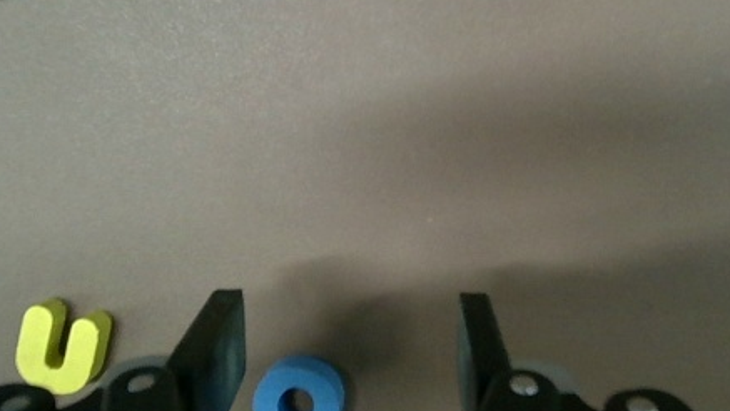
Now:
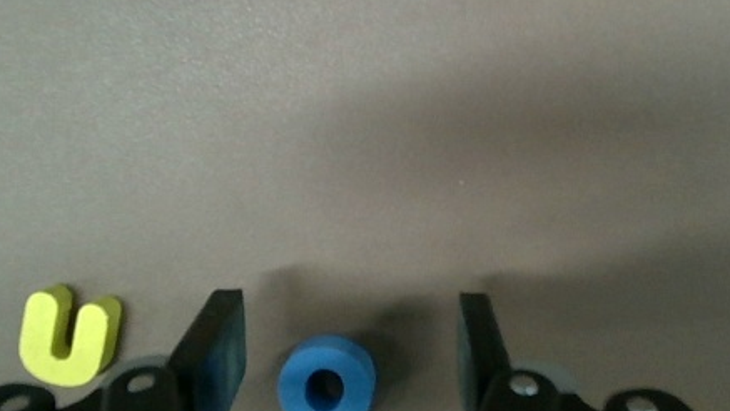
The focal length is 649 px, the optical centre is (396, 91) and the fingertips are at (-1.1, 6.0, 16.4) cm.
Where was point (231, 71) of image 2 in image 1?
[222, 107]
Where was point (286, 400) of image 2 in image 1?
out of view
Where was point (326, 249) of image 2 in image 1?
[324, 255]
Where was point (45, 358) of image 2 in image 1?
[40, 367]
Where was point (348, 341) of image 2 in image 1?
[320, 361]
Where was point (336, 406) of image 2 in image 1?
out of view
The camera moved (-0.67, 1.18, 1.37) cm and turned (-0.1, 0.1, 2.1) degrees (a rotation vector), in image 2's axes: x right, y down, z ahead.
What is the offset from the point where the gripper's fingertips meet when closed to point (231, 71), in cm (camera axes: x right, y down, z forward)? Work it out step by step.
Same point in image 1: (222, 107)
Lens distortion: small
With the camera's turn undone = (222, 107) rotated by (0.1, -0.1, -2.1) degrees = (221, 112)
Disparity in y = 112 − 71 = 41 px
Pixels from centre = 112 − 91 = 21 px
Depth = (focal length × move down − pixels from centre × move ahead) ÷ disparity = (649 × 1.18 − 21 × 1.37) ÷ 41 = (765.82 − 28.77) ÷ 41 = 737.05 ÷ 41 = 18.0 cm
Right of the camera = (x − centre x) × depth ÷ focal length = (231 − 396) × 18.0 ÷ 649 = -4.6 cm
Down from the camera = (y − centre y) × depth ÷ focal length = (71 − 91) × 18.0 ÷ 649 = -0.6 cm
From the fingertips = (right, down, depth) − fingertips = (-4.6, -0.6, 18.0) − (-1.1, 6.0, 16.4) = (-3.5, -6.6, 1.6) cm
Between the fingers? no
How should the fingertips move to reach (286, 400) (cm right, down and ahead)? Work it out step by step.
Same point in image 1: out of view, so can't triangulate
Depth by eye ≈ 16.8 cm
Right of the camera = (x − centre x) × depth ÷ focal length = (286 − 396) × 16.8 ÷ 649 = -2.8 cm
Down from the camera = (y − centre y) × depth ÷ focal length = (400 − 91) × 16.8 ÷ 649 = 8.0 cm
From the fingertips = (right, down, depth) − fingertips = (-2.8, 8.0, 16.8) − (-1.1, 6.0, 16.4) = (-1.7, 2.0, 0.4) cm
Between the fingers? no
